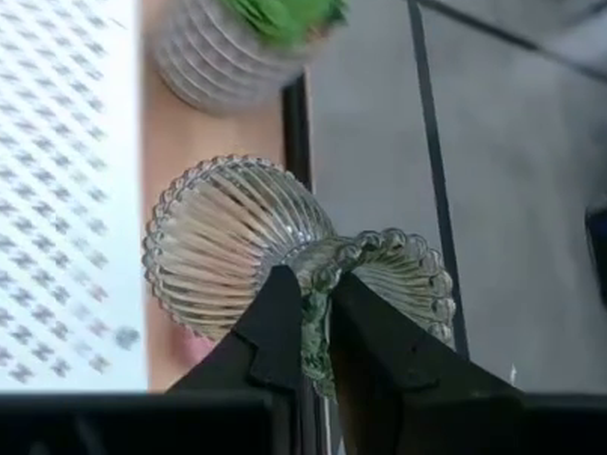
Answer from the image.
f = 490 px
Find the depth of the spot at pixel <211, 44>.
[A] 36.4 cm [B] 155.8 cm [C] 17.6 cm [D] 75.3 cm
A
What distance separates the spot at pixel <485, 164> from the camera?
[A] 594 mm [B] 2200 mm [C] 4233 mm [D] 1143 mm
B
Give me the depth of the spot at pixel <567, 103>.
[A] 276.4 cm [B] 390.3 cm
A
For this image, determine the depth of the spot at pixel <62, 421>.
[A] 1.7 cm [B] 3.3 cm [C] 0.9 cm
B
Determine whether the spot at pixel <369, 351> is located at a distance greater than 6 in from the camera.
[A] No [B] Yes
A
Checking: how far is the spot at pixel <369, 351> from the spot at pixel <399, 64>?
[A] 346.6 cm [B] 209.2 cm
B
